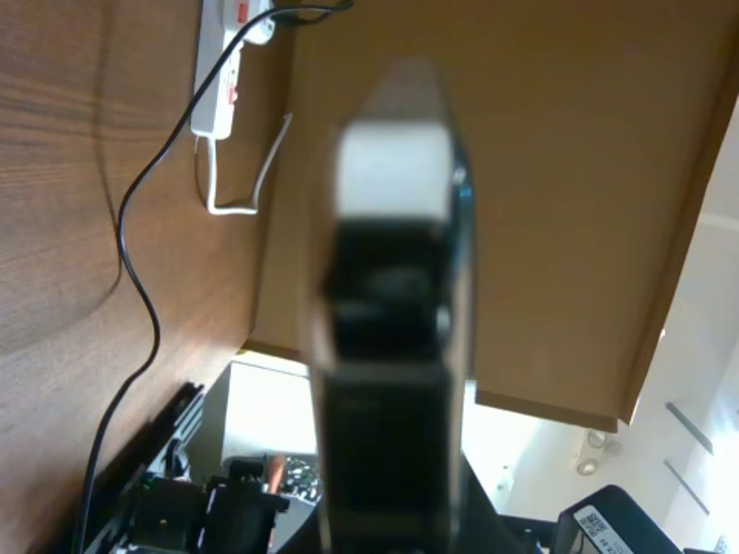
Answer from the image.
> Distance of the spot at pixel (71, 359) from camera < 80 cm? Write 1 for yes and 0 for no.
1
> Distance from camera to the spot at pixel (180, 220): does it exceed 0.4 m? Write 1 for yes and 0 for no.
1
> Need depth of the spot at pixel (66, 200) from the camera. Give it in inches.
Around 14.0 in.
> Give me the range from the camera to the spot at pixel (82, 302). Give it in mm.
Around 396 mm.
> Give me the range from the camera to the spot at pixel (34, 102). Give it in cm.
Around 30.8 cm.
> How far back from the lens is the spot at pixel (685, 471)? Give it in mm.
Around 2761 mm.
